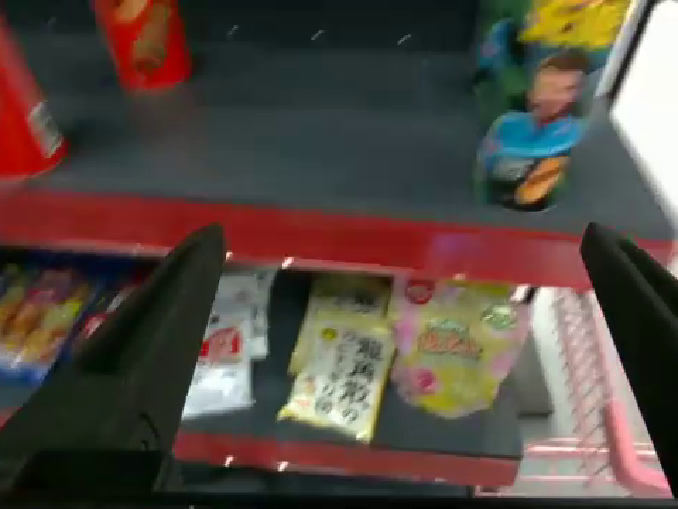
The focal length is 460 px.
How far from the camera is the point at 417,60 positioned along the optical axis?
51.6 cm

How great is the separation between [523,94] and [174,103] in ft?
1.04

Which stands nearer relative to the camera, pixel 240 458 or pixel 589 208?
pixel 589 208

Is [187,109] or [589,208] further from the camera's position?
[187,109]

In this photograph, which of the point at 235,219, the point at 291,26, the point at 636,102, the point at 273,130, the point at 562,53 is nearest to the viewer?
the point at 562,53

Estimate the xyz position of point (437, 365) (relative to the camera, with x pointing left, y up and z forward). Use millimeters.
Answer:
(-135, -152, 630)

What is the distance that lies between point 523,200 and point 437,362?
0.37 meters

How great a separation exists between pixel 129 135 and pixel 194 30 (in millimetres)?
225

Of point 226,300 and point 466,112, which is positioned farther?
point 226,300

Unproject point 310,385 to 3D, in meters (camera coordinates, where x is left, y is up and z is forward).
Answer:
(0.042, -0.194, 0.690)

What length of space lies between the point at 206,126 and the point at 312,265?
0.556 feet

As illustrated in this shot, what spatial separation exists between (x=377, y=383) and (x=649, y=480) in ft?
1.20

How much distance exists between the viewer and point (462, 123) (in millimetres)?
413

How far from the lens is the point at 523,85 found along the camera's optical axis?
261 mm

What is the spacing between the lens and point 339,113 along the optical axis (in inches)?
16.72

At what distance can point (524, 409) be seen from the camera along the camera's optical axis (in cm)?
100.3

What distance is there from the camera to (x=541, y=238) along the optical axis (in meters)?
0.32

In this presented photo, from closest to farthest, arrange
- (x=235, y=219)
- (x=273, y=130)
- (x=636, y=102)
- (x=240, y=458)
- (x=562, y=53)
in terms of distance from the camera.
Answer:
(x=562, y=53) < (x=235, y=219) < (x=273, y=130) < (x=240, y=458) < (x=636, y=102)

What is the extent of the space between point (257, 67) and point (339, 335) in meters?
0.42

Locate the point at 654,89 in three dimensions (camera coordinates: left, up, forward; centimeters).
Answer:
(-151.0, 78.9, 212.3)

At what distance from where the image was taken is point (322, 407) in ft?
2.20

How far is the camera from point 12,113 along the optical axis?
323 millimetres

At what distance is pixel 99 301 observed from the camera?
781 mm
